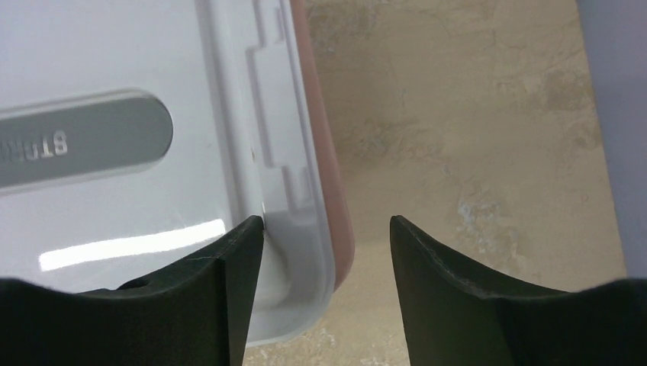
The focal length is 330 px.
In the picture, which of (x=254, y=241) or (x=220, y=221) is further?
(x=220, y=221)

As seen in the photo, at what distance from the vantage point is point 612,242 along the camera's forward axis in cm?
33.1

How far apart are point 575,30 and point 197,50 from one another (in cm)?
37.8

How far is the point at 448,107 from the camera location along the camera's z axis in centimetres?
32.8

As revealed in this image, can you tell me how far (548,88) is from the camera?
33.5cm

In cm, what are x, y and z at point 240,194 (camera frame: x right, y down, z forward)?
(-4.7, 0.3, 17.6)

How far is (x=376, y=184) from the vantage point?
1.049 ft

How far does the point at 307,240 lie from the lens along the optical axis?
0.160 meters

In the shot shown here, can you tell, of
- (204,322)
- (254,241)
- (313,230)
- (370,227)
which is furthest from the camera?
(370,227)

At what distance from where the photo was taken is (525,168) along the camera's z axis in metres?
0.329

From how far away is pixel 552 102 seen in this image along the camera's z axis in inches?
13.18

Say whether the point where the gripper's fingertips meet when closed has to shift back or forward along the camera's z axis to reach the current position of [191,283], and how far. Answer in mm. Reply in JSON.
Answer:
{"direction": "back", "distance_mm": 75}

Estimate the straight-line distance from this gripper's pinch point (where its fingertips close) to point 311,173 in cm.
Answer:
2.6

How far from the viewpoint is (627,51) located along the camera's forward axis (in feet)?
1.039

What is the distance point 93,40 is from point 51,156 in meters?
0.062

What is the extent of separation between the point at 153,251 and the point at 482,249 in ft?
0.941

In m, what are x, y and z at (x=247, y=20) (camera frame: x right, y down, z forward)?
(-0.041, -0.083, 0.162)

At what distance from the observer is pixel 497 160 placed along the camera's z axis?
1.076 feet

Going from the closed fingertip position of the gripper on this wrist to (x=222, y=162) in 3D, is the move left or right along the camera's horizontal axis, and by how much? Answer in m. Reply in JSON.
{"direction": "left", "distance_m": 0.055}

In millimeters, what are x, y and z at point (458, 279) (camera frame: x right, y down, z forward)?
(31, 22, 78)

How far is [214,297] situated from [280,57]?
0.120 m

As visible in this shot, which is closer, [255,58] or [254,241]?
[254,241]

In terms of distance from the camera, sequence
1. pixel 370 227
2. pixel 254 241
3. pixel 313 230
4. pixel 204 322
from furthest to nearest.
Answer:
pixel 370 227, pixel 313 230, pixel 254 241, pixel 204 322

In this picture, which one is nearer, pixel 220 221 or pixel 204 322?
pixel 204 322

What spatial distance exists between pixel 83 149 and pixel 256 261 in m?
0.106

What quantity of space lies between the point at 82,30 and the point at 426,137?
27.4 cm

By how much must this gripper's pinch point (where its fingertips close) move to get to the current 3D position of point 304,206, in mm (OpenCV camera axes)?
(-11, -7, 11)
